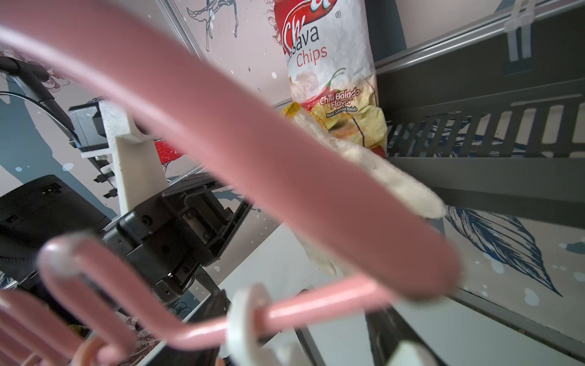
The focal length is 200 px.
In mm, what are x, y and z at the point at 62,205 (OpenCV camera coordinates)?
(-194, 19, 172)

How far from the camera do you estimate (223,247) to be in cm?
17.0

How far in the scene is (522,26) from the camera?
156 millimetres

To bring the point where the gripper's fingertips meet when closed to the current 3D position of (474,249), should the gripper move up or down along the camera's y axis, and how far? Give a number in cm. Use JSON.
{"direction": "down", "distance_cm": 6.5}

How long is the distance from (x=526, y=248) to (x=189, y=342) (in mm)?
465

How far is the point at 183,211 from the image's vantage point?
0.160m

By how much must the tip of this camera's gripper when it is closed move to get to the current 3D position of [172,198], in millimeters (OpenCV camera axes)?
(-94, -38, 62)

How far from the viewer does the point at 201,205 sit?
16.9cm

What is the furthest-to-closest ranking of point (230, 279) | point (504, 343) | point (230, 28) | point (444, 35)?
point (230, 279), point (230, 28), point (504, 343), point (444, 35)

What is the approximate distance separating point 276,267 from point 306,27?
628mm

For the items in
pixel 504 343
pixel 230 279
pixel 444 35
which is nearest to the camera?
pixel 444 35

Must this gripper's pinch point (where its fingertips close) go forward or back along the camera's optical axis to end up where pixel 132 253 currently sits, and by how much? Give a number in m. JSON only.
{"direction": "forward", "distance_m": 0.043}

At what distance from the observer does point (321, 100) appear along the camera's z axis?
0.247 meters

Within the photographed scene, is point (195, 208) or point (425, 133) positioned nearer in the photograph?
point (195, 208)

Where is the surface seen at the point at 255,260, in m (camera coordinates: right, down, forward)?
(-0.143, 0.275, 0.766)

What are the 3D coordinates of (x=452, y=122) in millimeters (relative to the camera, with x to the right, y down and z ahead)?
(169, -58, 218)

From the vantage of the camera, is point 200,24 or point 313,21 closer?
point 313,21

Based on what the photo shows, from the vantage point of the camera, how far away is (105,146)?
0.155 m

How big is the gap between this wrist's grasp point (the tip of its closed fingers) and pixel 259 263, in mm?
699

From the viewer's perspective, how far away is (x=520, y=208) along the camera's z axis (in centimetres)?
14.2

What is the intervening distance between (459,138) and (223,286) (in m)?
0.777

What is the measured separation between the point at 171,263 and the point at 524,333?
51.5cm

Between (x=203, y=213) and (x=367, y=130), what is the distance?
0.653 feet

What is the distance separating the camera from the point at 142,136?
0.520 ft

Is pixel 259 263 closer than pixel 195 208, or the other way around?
pixel 195 208

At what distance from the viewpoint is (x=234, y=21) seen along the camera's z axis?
50.0 centimetres

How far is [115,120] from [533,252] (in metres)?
0.536
